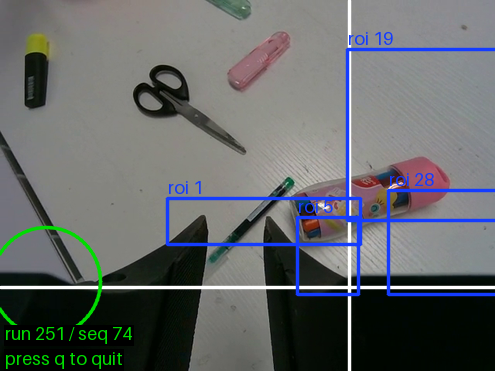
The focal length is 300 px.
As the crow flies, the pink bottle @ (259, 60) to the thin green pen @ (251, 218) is 180 millimeters.
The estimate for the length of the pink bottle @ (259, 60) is 88 millimeters.
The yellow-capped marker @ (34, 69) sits 390 millimeters from the camera.
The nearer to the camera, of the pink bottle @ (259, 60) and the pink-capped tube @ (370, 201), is the pink-capped tube.
